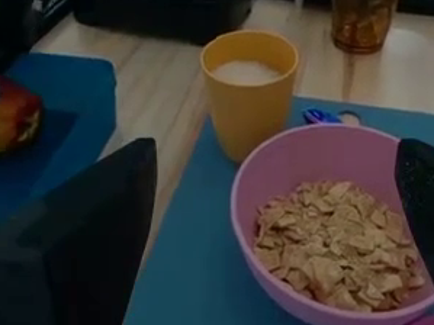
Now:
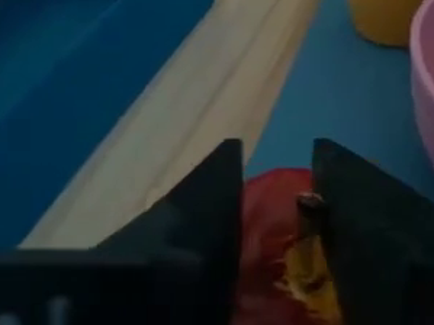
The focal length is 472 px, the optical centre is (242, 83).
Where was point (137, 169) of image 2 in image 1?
hidden
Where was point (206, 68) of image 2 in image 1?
hidden
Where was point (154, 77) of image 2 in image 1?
hidden
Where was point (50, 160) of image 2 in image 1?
hidden
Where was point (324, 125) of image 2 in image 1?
[196, 232]
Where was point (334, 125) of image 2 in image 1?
[203, 231]
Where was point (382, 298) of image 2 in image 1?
on the gripper
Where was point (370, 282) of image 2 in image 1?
on the gripper
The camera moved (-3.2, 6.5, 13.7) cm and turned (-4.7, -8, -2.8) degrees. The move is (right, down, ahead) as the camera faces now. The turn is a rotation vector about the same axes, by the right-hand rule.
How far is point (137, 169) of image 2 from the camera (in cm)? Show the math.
Match in image 1: hidden, so can't triangulate
Depth ≈ 23.9 cm
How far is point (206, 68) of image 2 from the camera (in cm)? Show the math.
Match in image 1: hidden, so can't triangulate
Depth ≈ 29.6 cm
